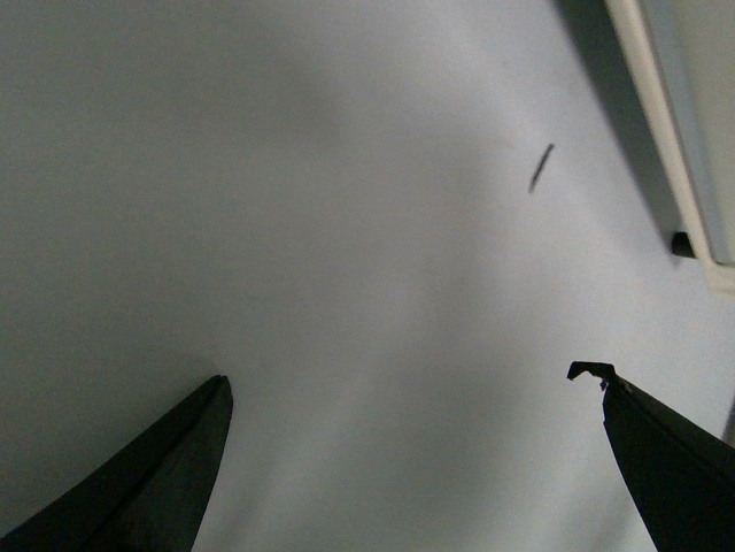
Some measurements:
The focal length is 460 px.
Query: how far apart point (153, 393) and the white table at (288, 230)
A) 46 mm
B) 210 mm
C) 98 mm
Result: A
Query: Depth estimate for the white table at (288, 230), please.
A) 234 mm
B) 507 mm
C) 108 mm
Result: C
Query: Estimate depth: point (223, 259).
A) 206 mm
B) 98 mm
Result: B
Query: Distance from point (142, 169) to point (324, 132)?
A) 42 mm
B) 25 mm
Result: A
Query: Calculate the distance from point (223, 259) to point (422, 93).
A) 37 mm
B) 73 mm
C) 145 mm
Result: B
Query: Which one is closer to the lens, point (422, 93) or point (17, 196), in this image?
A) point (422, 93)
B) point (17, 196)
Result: B
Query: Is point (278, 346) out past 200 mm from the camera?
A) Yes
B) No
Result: B
